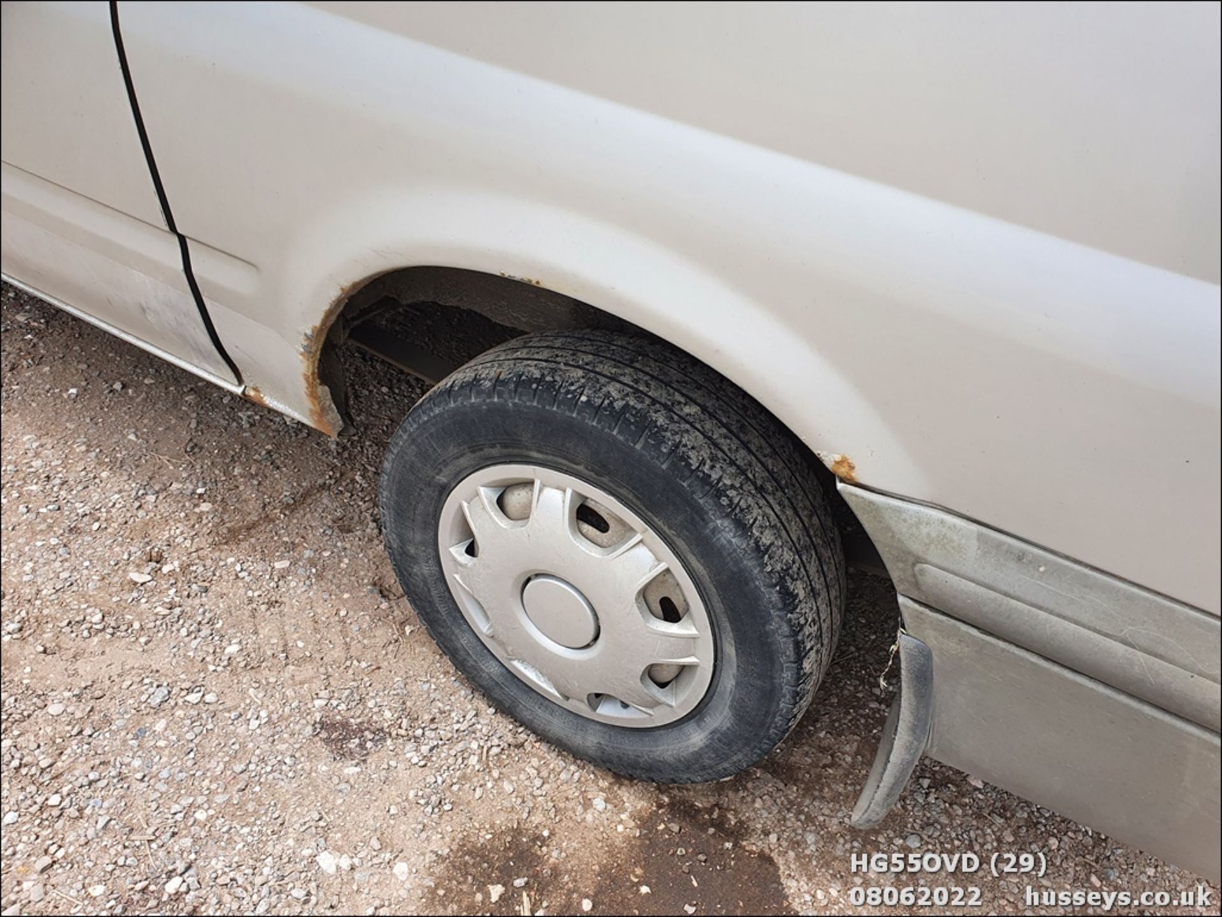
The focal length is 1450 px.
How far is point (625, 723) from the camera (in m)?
1.903
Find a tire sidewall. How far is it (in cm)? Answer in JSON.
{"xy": [664, 511], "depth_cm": 166.4}
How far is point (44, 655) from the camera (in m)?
2.082
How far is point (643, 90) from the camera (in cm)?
146.6
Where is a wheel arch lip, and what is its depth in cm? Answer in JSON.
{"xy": [596, 285], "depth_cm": 156.0}
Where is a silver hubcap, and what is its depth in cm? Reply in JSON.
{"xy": [577, 595], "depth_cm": 178.5}
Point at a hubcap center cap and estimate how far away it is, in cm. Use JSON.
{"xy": [560, 612], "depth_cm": 181.6}
